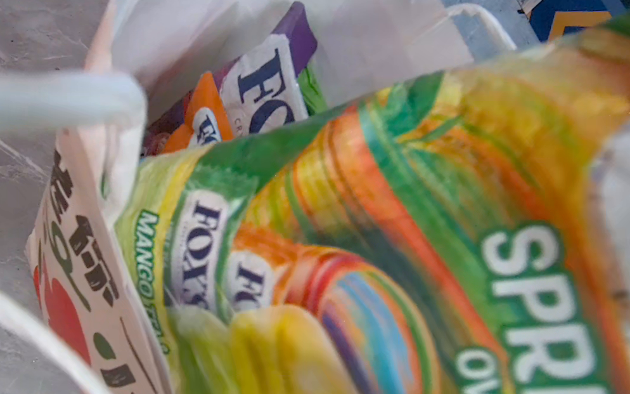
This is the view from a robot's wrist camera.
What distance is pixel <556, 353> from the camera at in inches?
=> 3.0 inches from the camera.
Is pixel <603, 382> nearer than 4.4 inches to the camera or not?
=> Yes
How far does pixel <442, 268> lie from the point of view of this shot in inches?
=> Pixel <442, 268> sits about 3.1 inches away.
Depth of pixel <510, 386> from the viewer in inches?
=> Looks like 3.0 inches.
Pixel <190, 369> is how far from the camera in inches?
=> It's 3.6 inches away.
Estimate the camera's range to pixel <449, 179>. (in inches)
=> Roughly 3.3 inches from the viewpoint.
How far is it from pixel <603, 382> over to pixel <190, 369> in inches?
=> I get 2.9 inches.
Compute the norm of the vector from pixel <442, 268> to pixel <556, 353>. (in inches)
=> Roughly 0.8 inches.
